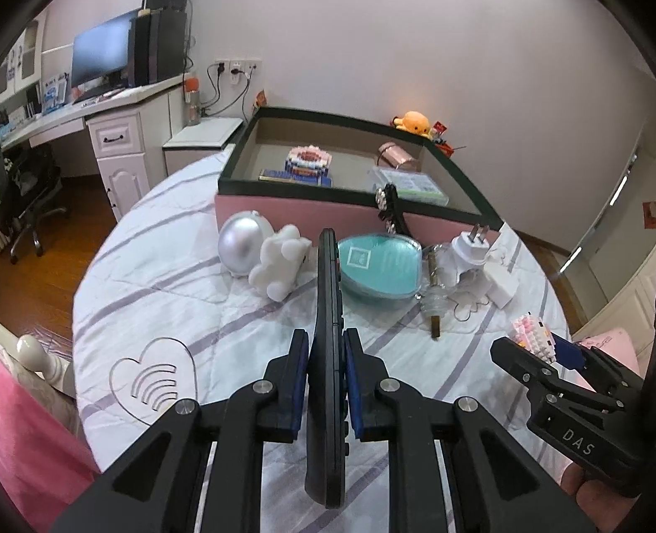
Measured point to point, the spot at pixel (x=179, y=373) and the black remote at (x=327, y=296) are 105 mm apart.
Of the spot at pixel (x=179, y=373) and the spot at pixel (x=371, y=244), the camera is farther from the spot at pixel (x=371, y=244).
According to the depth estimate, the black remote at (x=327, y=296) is 113 mm from the camera.
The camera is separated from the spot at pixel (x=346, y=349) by 97 mm.
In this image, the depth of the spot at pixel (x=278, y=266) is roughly 158 mm.
